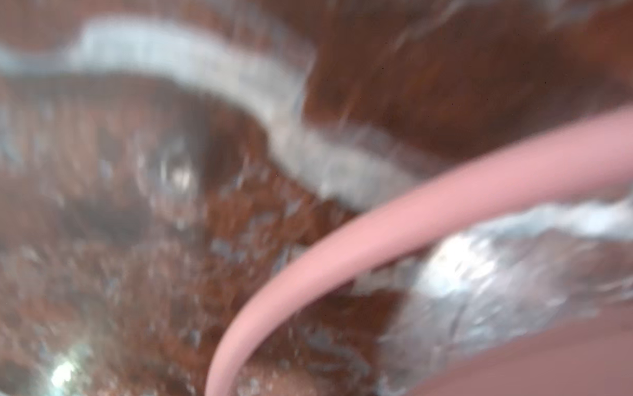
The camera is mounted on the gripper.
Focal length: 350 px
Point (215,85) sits 5 centimeters from the camera.
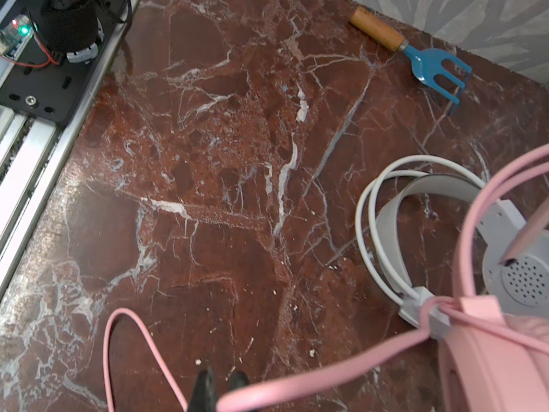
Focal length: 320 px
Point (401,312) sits 36 centimeters from the camera.
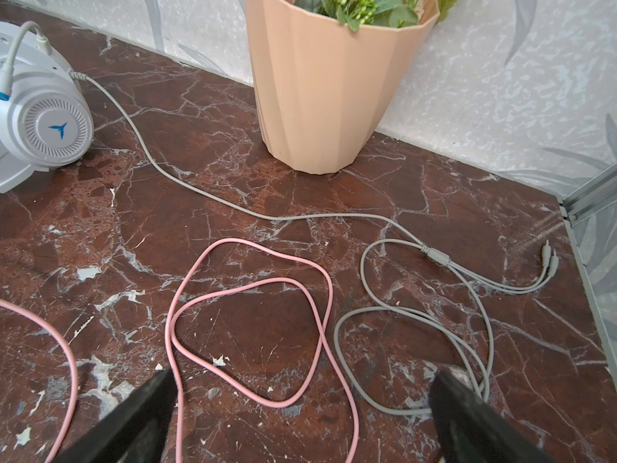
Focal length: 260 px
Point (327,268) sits 30 centimeters from the camera.
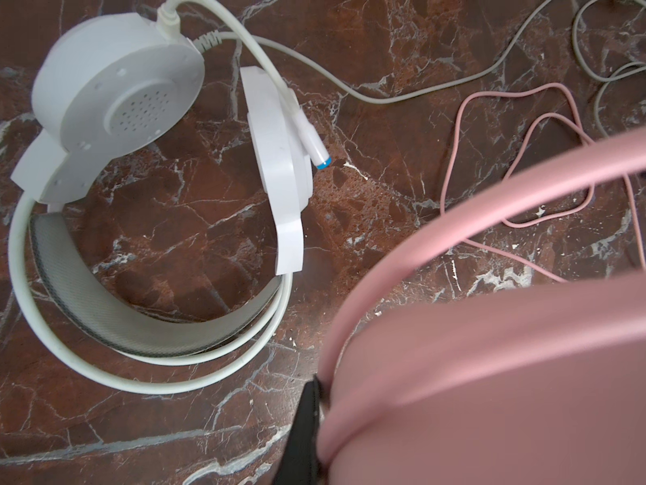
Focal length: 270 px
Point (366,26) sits 26 centimeters from the camera.
